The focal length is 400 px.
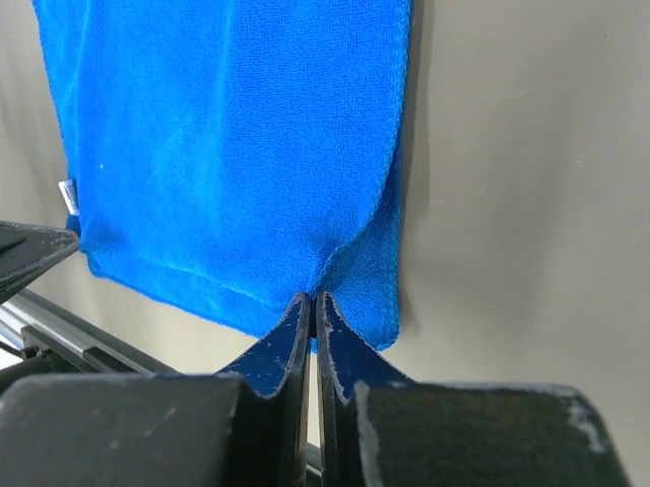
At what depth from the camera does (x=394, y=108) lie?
14.4cm

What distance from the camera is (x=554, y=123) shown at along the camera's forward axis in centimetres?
12.0

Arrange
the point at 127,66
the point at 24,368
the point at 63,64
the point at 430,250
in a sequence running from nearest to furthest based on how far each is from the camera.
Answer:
the point at 430,250, the point at 127,66, the point at 63,64, the point at 24,368

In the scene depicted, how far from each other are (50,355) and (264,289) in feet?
1.164

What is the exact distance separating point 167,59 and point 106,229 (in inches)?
5.69

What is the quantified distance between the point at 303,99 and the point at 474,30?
70mm

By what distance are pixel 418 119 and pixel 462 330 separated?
8.2 cm

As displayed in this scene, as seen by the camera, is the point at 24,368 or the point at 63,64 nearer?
the point at 63,64

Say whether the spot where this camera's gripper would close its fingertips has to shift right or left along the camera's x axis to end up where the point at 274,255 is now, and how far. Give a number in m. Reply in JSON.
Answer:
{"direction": "left", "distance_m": 0.021}

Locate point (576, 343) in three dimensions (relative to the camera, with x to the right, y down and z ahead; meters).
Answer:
(0.084, 0.032, 0.131)

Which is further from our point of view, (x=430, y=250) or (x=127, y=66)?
(x=127, y=66)

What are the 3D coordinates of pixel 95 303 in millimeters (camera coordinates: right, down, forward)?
(-209, 52, 360)

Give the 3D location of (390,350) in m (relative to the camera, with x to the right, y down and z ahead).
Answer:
(0.029, 0.046, 0.176)

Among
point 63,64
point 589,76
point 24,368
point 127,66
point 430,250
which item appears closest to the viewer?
point 589,76

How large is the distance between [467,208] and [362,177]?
4.2 cm

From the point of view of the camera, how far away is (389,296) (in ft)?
0.541

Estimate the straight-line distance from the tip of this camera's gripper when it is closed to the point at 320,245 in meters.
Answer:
0.033

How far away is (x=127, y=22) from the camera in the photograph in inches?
8.93

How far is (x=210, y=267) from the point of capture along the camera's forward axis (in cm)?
22.7

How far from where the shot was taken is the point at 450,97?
13.6 cm

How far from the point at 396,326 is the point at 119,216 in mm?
219

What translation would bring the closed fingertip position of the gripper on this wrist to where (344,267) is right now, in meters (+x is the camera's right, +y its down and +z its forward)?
(0.012, -0.011, 0.022)

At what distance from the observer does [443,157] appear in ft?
0.467

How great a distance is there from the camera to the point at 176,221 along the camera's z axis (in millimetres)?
242

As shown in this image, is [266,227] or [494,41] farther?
[266,227]

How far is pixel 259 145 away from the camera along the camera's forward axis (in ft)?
0.604

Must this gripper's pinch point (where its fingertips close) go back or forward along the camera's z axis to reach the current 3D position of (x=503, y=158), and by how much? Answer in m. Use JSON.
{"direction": "back", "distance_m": 0.018}
